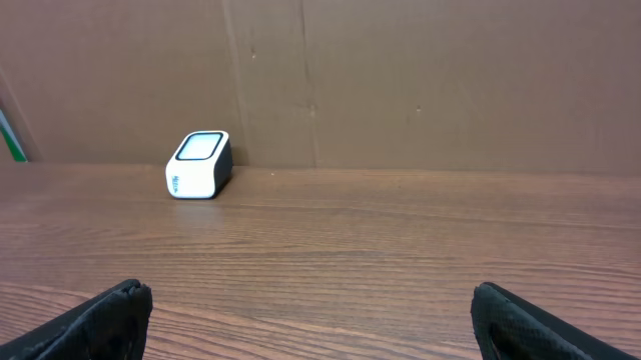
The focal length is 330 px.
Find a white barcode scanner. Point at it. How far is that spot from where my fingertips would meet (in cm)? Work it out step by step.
Where the fingertips would meet: pixel (316, 297), depth ~ 9.5 cm
White barcode scanner: pixel (198, 165), depth ~ 55.0 cm
Ahead = object depth - fingertip depth = 55.0 - 9.5 = 45.5 cm
Right of the fingertips ~ -20.1 cm
Down from the fingertips ~ -5.7 cm
Straight-line distance = sqrt(ahead**2 + right**2 + down**2) = sqrt(45.5**2 + (-20.1)**2 + (-5.7)**2) = 50.1 cm
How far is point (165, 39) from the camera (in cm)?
62.8
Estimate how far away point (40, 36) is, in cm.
70.9
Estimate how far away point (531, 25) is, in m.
0.473
